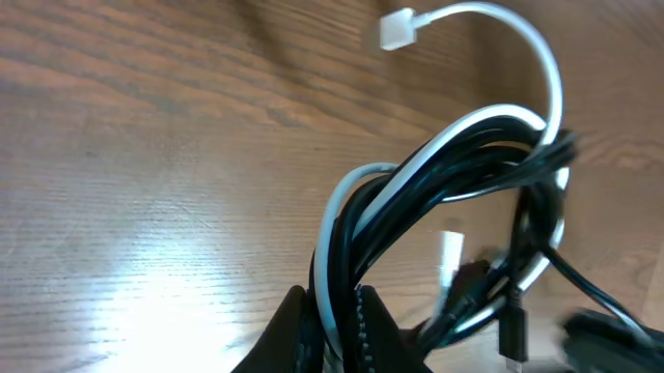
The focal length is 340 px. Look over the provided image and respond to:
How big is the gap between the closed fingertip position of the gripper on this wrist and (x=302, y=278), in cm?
23.0

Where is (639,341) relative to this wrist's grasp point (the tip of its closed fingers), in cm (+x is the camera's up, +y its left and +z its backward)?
(-2.5, -11.7, -3.2)

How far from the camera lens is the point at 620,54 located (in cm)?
48.4

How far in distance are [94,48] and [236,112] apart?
95 mm

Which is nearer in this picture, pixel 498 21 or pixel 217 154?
pixel 217 154

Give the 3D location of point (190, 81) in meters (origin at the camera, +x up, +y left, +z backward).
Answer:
(0.076, 0.103, -0.241)

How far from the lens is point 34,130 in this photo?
207 mm

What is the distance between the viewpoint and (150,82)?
0.230 meters

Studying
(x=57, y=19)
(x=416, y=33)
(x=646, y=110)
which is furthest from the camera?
(x=646, y=110)

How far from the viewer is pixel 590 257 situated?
0.567 metres

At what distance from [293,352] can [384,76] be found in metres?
0.290

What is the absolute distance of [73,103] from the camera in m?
0.213

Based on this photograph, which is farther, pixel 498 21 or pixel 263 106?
pixel 498 21

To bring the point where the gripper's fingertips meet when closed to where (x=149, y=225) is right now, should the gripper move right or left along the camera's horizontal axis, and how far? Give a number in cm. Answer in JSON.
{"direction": "left", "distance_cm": 13.6}

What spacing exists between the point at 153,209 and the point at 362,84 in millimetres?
201

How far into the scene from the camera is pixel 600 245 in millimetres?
573

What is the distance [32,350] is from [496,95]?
47.6 cm

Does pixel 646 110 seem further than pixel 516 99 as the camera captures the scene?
Yes

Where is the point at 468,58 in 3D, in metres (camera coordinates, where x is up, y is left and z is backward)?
(0.136, -0.142, -0.355)

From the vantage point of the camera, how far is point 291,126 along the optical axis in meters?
0.282

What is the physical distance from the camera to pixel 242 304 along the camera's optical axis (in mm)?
295

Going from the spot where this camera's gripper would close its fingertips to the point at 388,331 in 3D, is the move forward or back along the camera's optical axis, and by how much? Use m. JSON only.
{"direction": "back", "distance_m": 0.027}

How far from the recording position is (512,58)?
0.384 meters

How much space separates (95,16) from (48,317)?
20.5 cm

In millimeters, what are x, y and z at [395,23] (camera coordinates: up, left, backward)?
(149, -56, -304)

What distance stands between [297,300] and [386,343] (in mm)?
26

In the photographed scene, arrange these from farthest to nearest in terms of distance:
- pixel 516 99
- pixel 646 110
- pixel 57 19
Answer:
pixel 646 110, pixel 516 99, pixel 57 19
